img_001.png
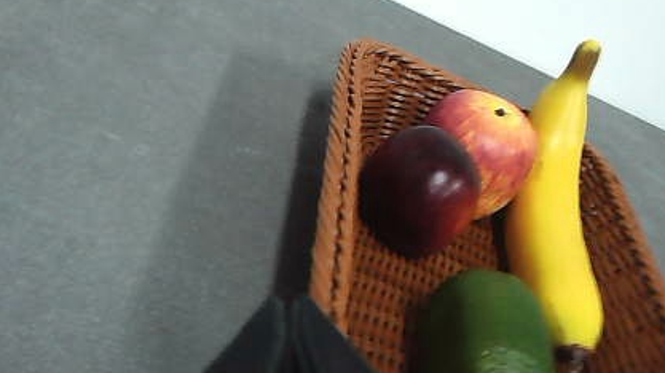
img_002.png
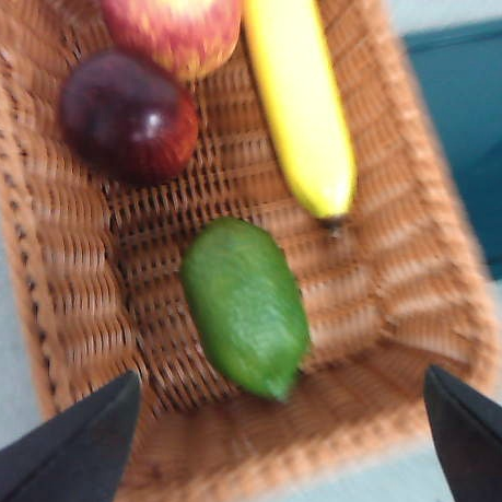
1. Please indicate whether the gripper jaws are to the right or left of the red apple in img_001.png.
Left.
